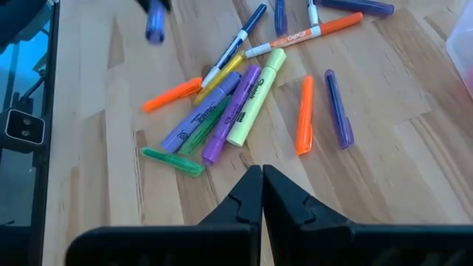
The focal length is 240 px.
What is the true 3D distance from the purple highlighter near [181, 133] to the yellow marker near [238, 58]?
about 113mm

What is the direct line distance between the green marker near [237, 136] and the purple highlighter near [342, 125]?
about 102mm

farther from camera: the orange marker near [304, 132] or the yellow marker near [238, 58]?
the yellow marker

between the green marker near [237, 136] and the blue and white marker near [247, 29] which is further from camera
the blue and white marker

